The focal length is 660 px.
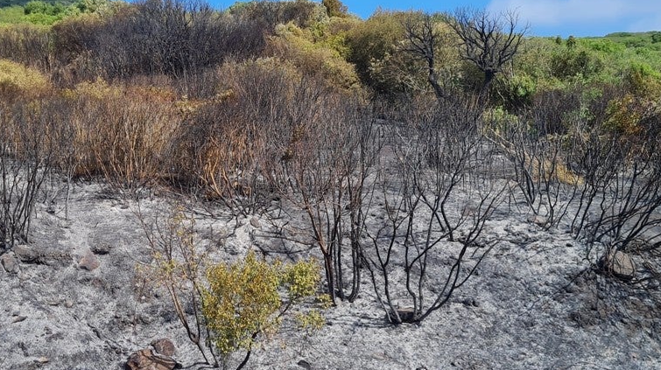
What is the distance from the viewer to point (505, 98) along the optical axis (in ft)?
57.2

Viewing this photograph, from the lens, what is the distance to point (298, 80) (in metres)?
13.7

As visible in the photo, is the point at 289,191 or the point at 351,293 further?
the point at 289,191

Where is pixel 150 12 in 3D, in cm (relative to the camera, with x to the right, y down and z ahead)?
(-566, -543, 1993)

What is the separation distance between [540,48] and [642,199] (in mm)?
12298

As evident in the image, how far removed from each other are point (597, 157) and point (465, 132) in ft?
5.79

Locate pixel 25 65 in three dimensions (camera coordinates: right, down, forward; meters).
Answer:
(-8.59, -3.38, 17.52)

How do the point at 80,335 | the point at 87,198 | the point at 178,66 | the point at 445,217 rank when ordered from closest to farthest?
1. the point at 80,335
2. the point at 445,217
3. the point at 87,198
4. the point at 178,66

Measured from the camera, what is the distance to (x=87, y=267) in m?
7.12

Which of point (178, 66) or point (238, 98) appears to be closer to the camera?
point (238, 98)

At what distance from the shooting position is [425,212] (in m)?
9.05

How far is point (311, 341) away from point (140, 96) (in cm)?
671

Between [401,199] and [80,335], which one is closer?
[80,335]

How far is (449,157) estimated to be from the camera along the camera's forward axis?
29.9ft

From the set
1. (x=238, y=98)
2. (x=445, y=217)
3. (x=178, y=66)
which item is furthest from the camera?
(x=178, y=66)

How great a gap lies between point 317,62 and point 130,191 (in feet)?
30.2

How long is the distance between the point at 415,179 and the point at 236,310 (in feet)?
9.04

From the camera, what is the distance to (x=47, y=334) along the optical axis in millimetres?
6130

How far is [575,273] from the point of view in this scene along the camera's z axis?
7639 mm

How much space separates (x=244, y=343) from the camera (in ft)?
17.0

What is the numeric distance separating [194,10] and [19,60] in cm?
590

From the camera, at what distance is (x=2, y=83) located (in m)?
13.8

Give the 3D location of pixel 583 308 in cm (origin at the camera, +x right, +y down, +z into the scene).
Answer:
(255, 125, 718)
